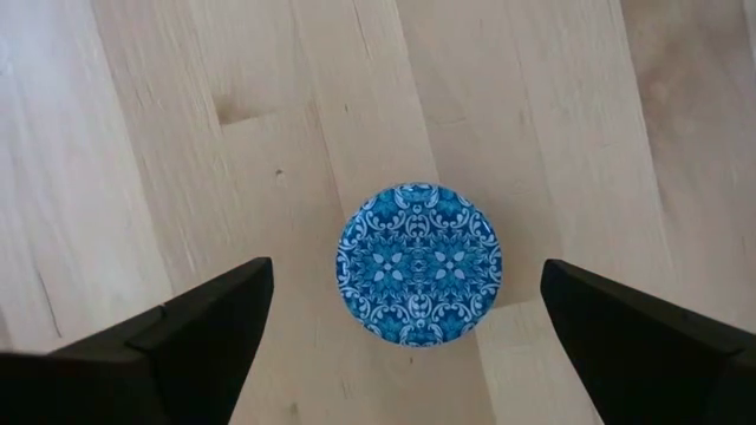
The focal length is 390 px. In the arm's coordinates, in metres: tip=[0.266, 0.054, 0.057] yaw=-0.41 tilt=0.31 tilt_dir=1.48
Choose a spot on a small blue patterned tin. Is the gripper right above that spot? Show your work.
Small blue patterned tin: pixel (418, 257)
Going straight down, the gripper lands at: (414, 258)
Offset right in the picture ≈ 0.002 m
Offset up in the picture ≈ 0.000 m
Picture right, in the arm's axes = (cos(yaw), sin(yaw)) = (cos(-0.41), sin(-0.41)) = (0.917, -0.399)
Picture up, in the arm's axes = (-sin(yaw), cos(yaw)) = (0.399, 0.917)
Move = offset right × picture right + offset up × picture up = 0.002 × (0.917, -0.399) + 0.000 × (0.399, 0.917) = (0.002, -0.001) m
Goal = tip + move = (0.266, 0.054) + (0.002, -0.001) = (0.268, 0.053) m
Length of the move = √(0.002² + (-0.001)²) = 0.002 m
Lined up (within 0.02 m)? 0.002 < 0.02, so yes
